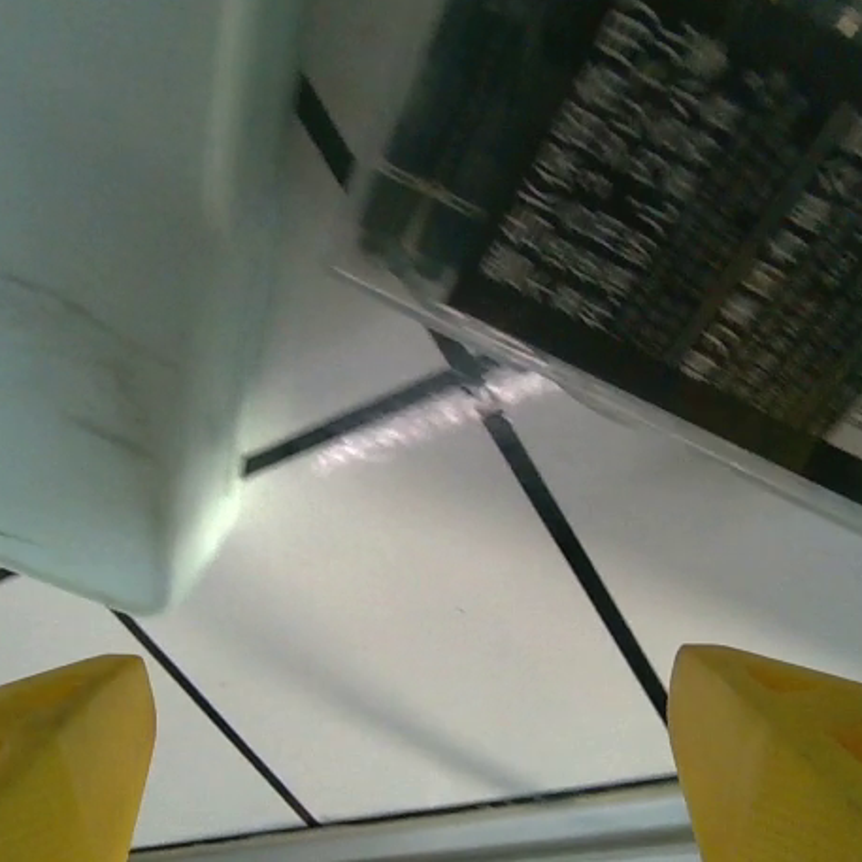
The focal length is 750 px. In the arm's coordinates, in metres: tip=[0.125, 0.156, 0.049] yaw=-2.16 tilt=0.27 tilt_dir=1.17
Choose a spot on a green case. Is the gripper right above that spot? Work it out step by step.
Green case: at (34, 238)
Where the gripper would land: (465, 503)
Offset right in the picture ≈ -0.053 m
Offset up in the picture ≈ 0.050 m
Picture right, in the arm's axes = (cos(yaw), sin(yaw)) = (cos(-2.16), sin(-2.16)) = (-0.556, -0.831)
Picture up, in the arm's axes = (-sin(yaw), cos(yaw)) = (0.831, -0.556)
Move = offset right * picture right + offset up * picture up = -0.053 * (-0.556, -0.831) + 0.050 * (0.831, -0.556) = (0.071, 0.016) m
Target = tip + move = (0.125, 0.156) + (0.071, 0.016) = (0.196, 0.172) m
Distance to move = sqrt(0.071^2 + 0.016^2) = 0.073 m
Lined up (within 0.02 m)? 0.073 >= 0.02, so no
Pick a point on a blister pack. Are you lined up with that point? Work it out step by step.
Blister pack: at (693, 276)
Where the gripper would land: (465, 503)
Offset right in the picture ≈ 0.029 m
Offset up in the picture ≈ 0.046 m
Picture right, in the arm's axes = (cos(yaw), sin(yaw)) = (cos(-2.16), sin(-2.16)) = (-0.556, -0.831)
Picture up, in the arm's axes = (-sin(yaw), cos(yaw)) = (0.831, -0.556)
Move = offset right * picture right + offset up * picture up = 0.029 * (-0.556, -0.831) + 0.046 * (0.831, -0.556) = (0.022, -0.050) m
Target = tip + move = (0.125, 0.156) + (0.022, -0.050) = (0.147, 0.106) m
Distance to move = sqrt(0.022^2 + (-0.050)^2) = 0.055 m
Lined up (within 0.02 m)? 0.055 >= 0.02, so no
